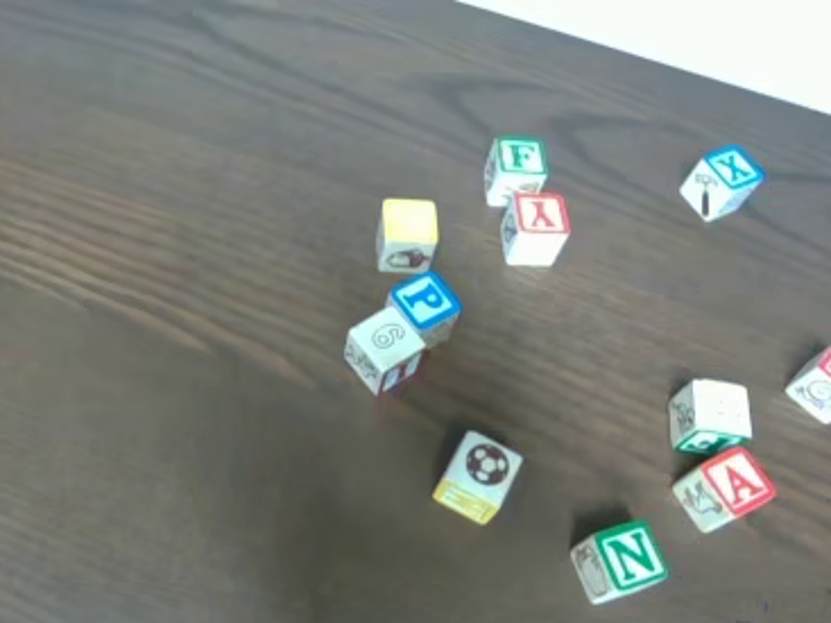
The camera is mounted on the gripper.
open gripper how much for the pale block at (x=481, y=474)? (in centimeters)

2.9 cm

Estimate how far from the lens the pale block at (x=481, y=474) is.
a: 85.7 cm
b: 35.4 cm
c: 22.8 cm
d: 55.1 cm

b: 35.4 cm

